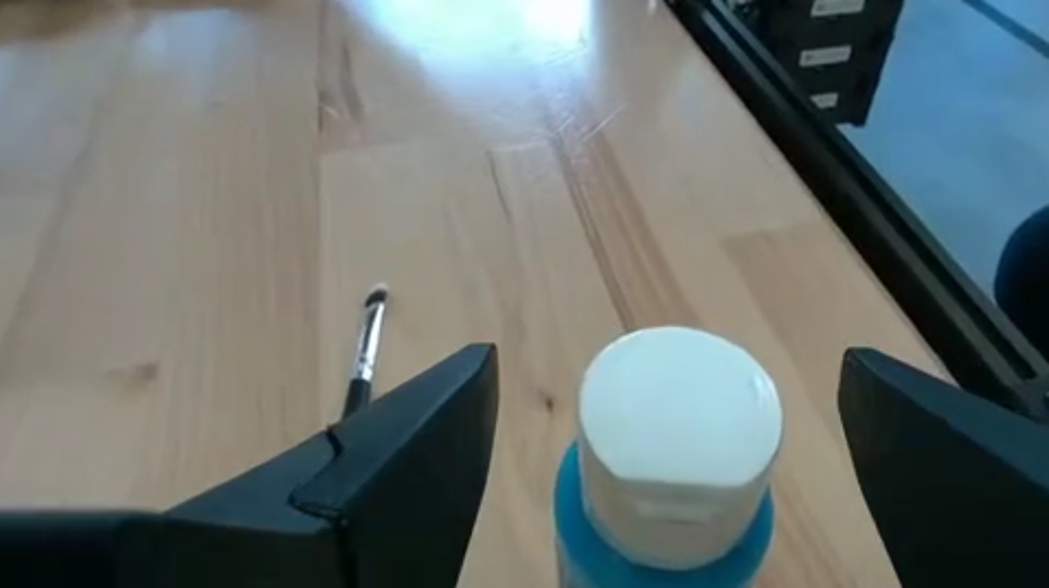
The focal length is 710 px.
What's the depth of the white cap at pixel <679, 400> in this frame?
9.2 centimeters or so.
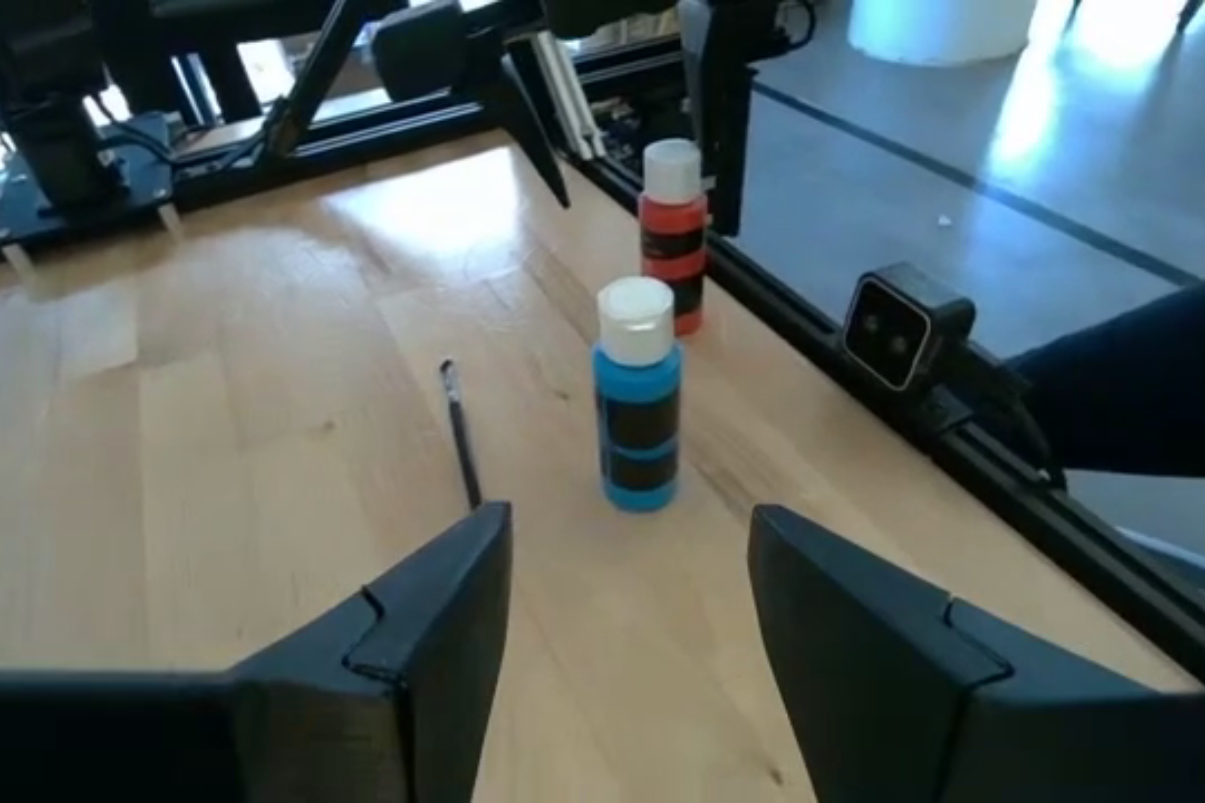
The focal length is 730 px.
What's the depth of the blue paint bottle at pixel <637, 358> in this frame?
25.8 centimeters or so.
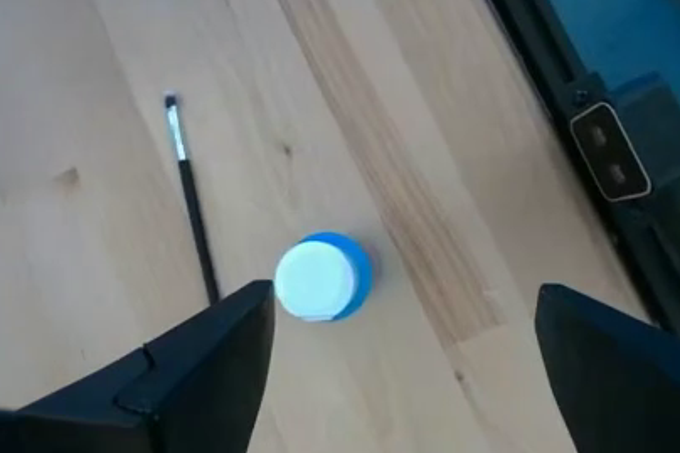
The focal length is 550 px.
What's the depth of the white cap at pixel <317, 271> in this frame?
18.1 centimeters or so.
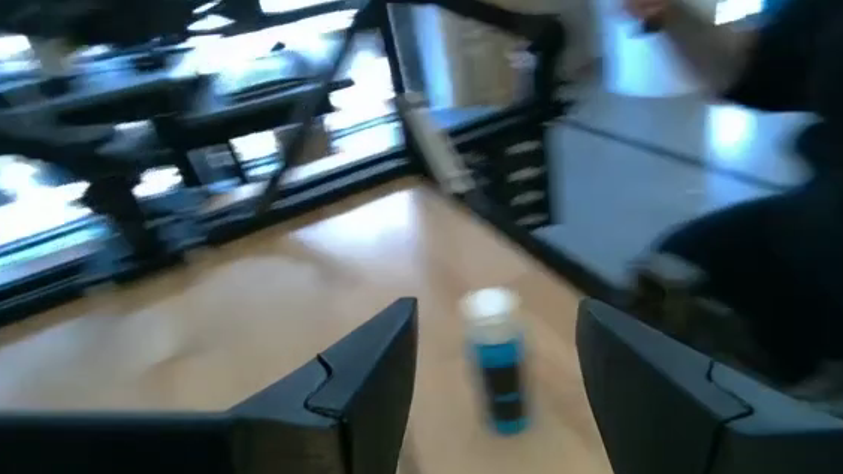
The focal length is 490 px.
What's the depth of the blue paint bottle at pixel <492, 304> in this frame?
27.5 centimeters or so.
